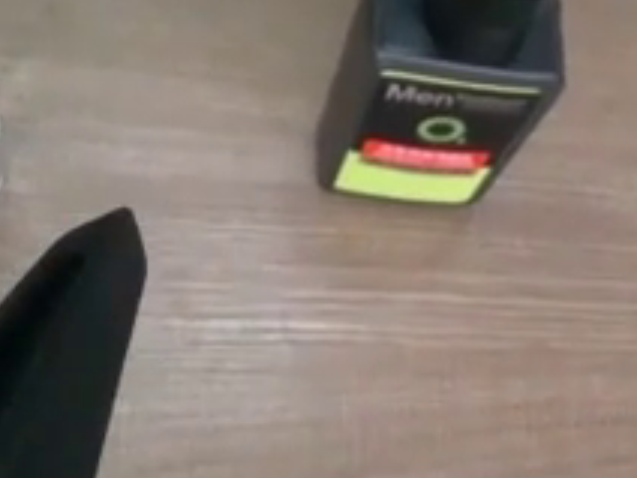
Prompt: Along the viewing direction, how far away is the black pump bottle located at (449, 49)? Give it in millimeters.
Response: Approx. 291mm.

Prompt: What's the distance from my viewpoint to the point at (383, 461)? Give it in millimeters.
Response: Approx. 348mm.

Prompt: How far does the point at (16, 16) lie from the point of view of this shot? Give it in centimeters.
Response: Approx. 38.7cm.

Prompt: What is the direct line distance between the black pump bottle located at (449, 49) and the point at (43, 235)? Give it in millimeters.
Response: Approx. 160mm.

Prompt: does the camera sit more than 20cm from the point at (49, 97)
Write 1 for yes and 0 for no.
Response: 1

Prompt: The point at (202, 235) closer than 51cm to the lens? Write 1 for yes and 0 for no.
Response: 1

